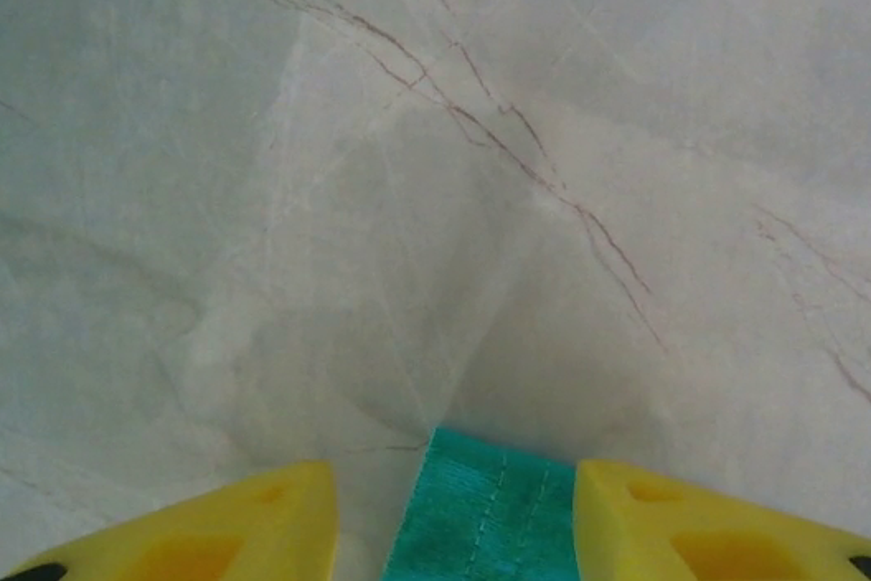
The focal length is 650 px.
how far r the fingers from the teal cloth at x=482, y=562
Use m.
0.015 m.
